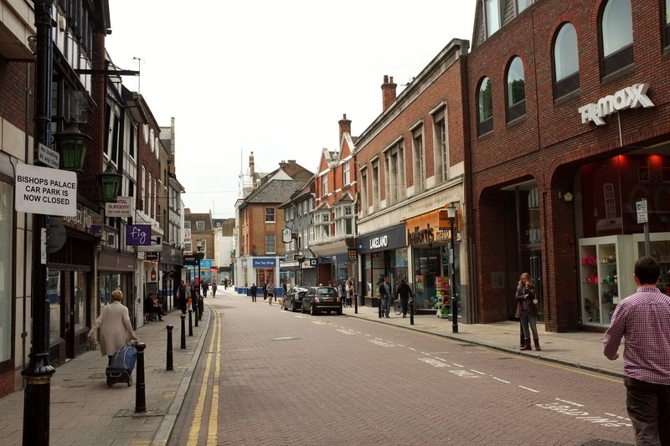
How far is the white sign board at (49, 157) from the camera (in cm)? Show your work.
Edge pixels: (36, 150), (59, 163)
Physical size ≈ 26.4 cm
Size in the image = √((59 − 36)² + (163 − 150)²) = 26 px
Focal length ≈ 620 px
Distance from the camera = focal length × physical size / size in the image = 620 × 26.4 / 26 = 629.5 cm
